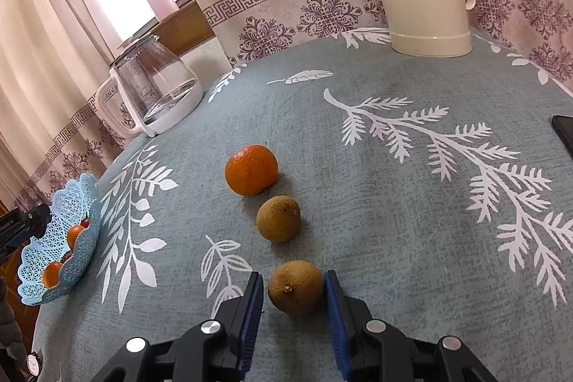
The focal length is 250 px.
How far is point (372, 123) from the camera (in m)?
0.191
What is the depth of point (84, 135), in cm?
59.4
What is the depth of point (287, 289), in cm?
11.1
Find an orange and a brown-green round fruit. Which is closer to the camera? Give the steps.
Orange: pixel (252, 168), depth ≈ 17.4 cm
Brown-green round fruit: pixel (295, 285), depth ≈ 11.0 cm
Comparison: 11.0 < 17.4
Closer to the camera: brown-green round fruit
